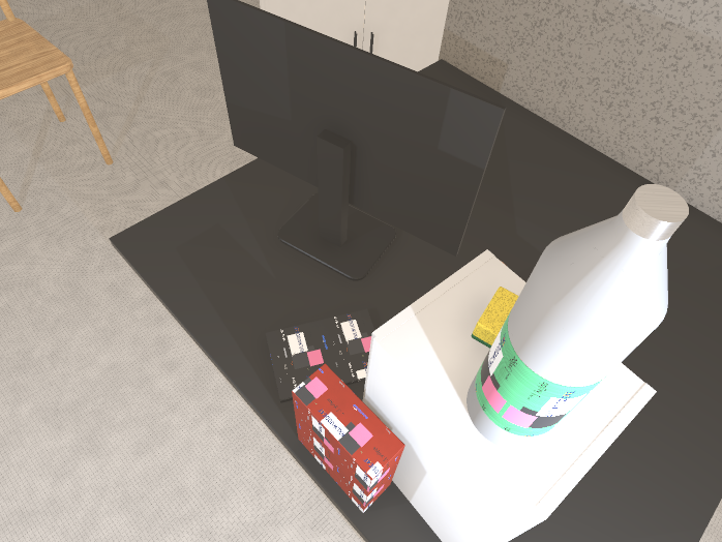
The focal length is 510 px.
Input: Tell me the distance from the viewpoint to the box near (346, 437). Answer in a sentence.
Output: Its depth is about 66.0 centimeters.
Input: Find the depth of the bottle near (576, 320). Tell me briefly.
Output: Around 32.7 centimeters.
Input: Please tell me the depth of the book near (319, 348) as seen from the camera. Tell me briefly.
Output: 94.4 centimeters.
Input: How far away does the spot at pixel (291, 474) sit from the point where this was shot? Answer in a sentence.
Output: I'd say 145.8 centimeters.
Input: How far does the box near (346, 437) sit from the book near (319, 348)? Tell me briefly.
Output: Looks like 29.8 centimeters.
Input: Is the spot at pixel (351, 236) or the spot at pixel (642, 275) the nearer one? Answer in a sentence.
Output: That would be the spot at pixel (642, 275).
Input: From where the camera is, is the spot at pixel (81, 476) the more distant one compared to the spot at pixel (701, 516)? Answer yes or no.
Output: yes
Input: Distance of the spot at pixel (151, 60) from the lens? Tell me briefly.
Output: Somewhere near 258.5 centimeters.
